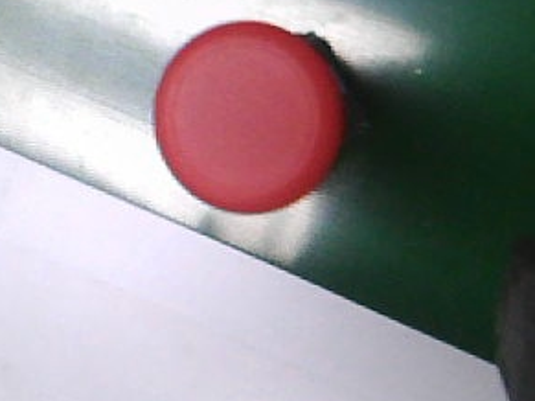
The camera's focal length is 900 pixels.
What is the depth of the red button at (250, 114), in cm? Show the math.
Real size ≈ 3.3 cm
Edges: (250, 22), (250, 212)
Size in pixels = 212 − 22 = 190 px
Distance = focal length × real size ÷ size in pixels = 900 × 3.3 ÷ 190 = 15.6 cm
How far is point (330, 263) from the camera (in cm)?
24.5
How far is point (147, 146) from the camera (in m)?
0.258
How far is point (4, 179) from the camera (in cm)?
34.5
